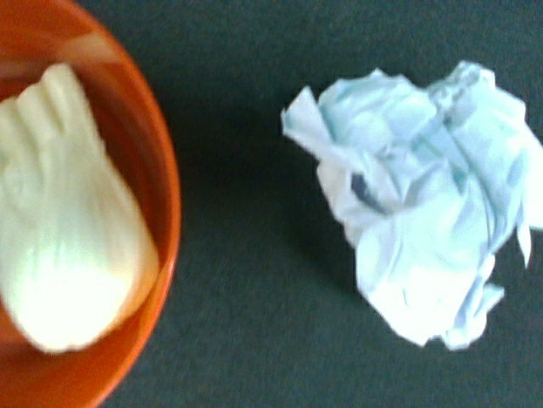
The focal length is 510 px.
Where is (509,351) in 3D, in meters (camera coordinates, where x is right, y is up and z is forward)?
(0.076, -0.047, 0.166)

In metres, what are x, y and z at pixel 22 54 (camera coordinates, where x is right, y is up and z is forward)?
(-0.076, 0.046, 0.158)

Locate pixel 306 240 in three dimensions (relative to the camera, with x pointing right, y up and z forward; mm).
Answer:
(11, -11, 167)

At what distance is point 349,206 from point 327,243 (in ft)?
0.116

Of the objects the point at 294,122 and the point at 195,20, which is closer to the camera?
the point at 294,122

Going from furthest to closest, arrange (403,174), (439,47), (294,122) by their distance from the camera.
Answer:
(439,47), (294,122), (403,174)

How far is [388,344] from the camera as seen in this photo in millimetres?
167

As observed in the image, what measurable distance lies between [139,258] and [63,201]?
26 mm

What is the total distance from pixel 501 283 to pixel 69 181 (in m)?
0.135

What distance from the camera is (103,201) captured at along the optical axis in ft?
0.463

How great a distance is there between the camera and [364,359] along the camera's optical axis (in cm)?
16.7

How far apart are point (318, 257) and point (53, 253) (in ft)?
0.259

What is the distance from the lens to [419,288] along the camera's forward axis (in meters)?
0.125

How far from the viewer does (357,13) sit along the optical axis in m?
0.167

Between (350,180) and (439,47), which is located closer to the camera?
(350,180)

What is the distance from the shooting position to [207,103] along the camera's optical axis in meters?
0.168

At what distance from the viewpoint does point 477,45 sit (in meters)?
0.167

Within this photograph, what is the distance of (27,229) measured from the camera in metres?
0.140

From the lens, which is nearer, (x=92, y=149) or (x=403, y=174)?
(x=403, y=174)

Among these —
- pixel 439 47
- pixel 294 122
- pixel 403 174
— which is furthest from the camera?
pixel 439 47

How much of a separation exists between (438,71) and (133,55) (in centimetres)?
9.8

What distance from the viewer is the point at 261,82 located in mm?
167

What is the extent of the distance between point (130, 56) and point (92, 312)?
83 mm
